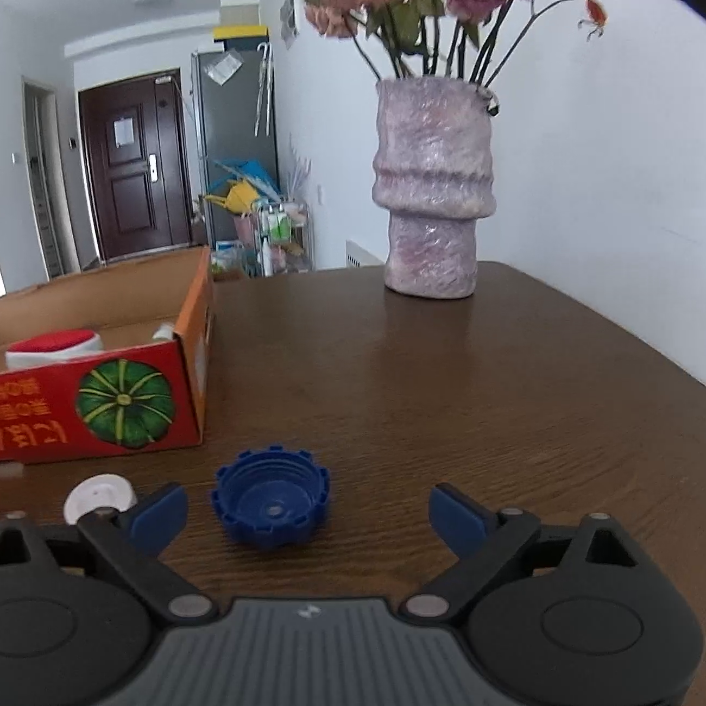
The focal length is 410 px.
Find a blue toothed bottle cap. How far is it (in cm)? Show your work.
Position in the image: (271, 498)
Endpoints: (213, 507), (329, 488)
Apparent span = sqrt((329 - 213)^2 + (507 - 488)^2) = 118 px
True span ≈ 5.2 cm
Depth = focal length * true span / apparent span = 410 * 5.2 / 118 = 18.1 cm
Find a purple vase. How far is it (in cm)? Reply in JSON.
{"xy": [434, 160], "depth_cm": 32.7}
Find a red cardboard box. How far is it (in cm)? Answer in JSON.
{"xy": [138, 395], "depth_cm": 20.3}
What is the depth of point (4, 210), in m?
1.989
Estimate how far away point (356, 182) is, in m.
1.179
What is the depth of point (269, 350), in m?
0.331
